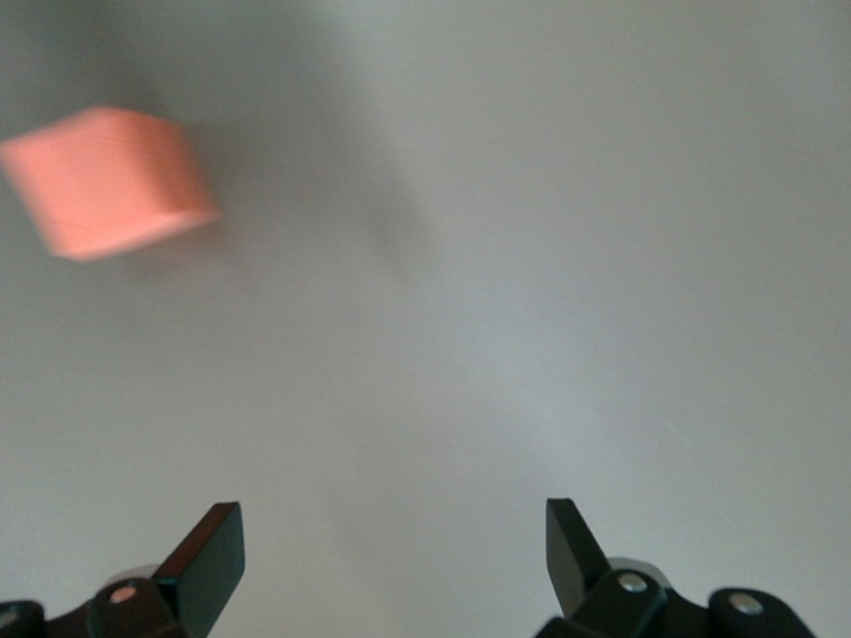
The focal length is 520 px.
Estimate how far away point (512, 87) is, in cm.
31.4
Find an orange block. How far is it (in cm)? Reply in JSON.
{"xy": [108, 182], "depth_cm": 25.9}
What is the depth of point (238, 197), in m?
0.32
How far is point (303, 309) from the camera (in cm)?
34.6
